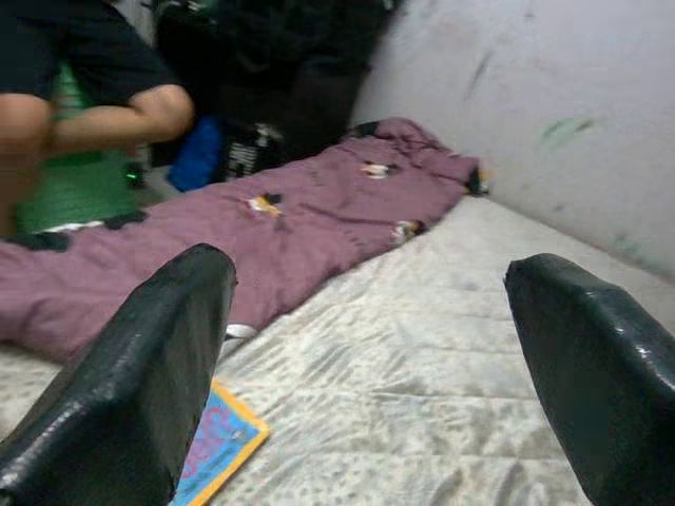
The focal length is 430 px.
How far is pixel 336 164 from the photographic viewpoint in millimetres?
1205

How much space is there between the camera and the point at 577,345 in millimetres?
74

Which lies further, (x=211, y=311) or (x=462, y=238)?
(x=462, y=238)

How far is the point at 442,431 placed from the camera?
22.33 inches

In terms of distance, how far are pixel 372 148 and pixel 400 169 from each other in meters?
0.131

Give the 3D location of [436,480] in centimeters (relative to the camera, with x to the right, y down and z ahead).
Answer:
(11.5, 27.4, 50.5)

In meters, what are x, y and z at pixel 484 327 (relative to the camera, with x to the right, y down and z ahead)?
(0.269, 0.146, 0.789)

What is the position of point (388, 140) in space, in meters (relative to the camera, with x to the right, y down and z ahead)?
(0.167, -0.353, 1.420)

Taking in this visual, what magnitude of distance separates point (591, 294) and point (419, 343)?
0.657 metres

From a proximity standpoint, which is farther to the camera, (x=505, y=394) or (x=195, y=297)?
(x=505, y=394)

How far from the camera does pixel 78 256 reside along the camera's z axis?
0.671 m

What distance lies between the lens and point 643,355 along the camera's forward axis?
61 millimetres

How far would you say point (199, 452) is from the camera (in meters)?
0.461

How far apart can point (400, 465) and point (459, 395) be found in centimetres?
16.2

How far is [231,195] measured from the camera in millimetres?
948

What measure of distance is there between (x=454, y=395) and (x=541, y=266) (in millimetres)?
590

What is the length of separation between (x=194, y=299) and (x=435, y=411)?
58.4 centimetres

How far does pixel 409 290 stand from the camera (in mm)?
831

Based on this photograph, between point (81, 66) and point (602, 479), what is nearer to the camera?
point (602, 479)

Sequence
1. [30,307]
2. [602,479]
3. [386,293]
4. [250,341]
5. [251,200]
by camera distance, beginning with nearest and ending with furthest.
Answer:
1. [602,479]
2. [30,307]
3. [250,341]
4. [386,293]
5. [251,200]

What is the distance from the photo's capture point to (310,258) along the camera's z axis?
785 millimetres

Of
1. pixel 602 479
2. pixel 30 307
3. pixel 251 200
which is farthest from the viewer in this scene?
pixel 251 200
